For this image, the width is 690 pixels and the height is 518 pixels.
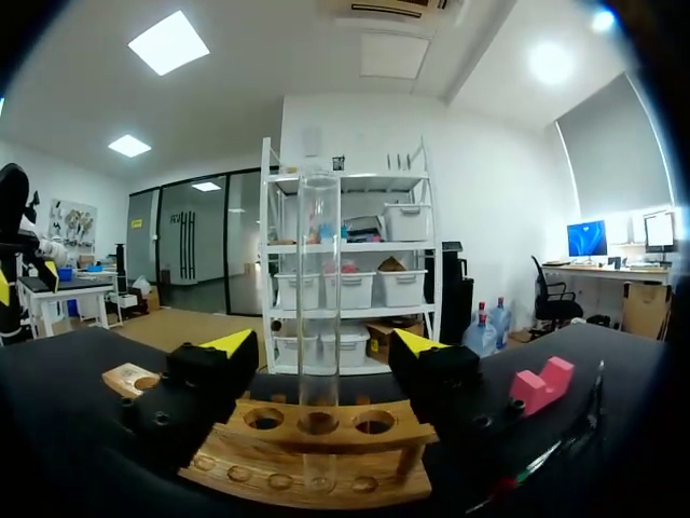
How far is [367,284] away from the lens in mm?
1371

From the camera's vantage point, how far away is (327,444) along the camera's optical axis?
7.9 centimetres

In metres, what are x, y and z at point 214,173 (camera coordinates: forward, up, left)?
(3.315, 1.313, 1.963)

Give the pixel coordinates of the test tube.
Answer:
(318, 247)

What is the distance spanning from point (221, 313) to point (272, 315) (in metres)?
2.386

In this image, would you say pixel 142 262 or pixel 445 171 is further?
pixel 142 262

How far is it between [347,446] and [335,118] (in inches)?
88.69

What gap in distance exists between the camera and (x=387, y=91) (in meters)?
1.812

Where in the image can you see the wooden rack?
(314,448)

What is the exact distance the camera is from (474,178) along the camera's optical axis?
1.802m

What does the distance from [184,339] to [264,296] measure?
1.574m

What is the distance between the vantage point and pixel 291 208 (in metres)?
1.896

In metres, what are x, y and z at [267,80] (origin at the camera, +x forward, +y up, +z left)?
(1.677, 1.644, 0.606)

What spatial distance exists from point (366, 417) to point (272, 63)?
2.257 meters

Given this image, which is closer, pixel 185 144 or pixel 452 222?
pixel 452 222

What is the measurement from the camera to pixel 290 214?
6.221 feet

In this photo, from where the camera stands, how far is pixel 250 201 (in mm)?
3292

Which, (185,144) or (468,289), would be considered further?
(185,144)

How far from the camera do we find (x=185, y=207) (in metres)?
3.382
